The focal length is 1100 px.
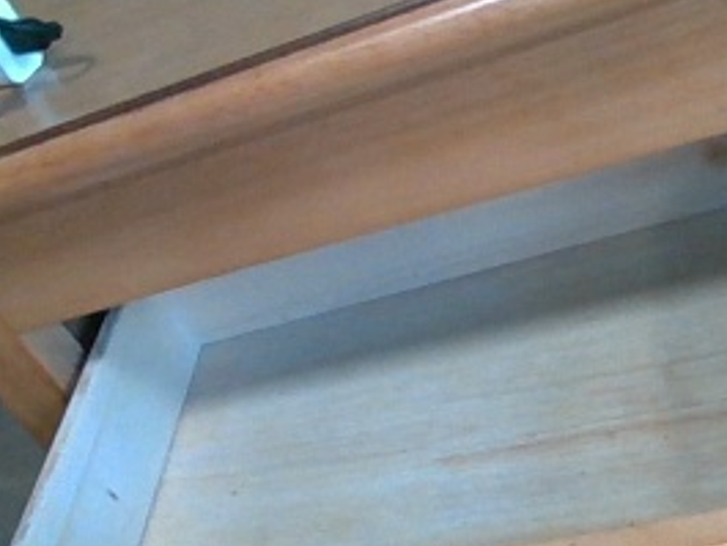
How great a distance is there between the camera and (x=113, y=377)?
1.834 feet

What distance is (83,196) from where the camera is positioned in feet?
1.536

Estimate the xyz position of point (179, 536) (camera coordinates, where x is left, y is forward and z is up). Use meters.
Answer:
(0.091, 0.533, -0.131)

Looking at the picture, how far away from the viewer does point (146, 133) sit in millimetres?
431

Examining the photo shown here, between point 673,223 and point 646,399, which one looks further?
point 673,223

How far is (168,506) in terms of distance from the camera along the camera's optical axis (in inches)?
21.85

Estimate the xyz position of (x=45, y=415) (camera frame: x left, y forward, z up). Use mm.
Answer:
(164, 563, -74)

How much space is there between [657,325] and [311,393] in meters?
0.183

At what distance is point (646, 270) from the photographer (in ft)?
1.762

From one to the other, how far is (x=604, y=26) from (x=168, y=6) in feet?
0.676

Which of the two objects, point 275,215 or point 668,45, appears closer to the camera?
point 668,45

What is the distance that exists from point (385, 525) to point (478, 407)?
0.243 ft

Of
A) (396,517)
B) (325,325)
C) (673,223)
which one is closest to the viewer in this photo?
(396,517)

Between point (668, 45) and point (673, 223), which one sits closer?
point (668, 45)

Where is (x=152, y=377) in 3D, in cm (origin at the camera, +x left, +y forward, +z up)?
(11.5, 59.4, -5.7)

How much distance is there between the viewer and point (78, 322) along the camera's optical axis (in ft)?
1.868

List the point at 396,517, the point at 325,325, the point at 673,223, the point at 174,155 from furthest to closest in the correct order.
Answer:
the point at 325,325 > the point at 673,223 > the point at 396,517 > the point at 174,155

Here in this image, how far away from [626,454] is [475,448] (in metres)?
0.072

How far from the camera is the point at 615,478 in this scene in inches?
17.58

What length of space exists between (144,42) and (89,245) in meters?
0.091

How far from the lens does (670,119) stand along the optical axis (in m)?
0.415

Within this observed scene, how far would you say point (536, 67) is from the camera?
15.98 inches

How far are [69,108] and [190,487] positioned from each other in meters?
0.207
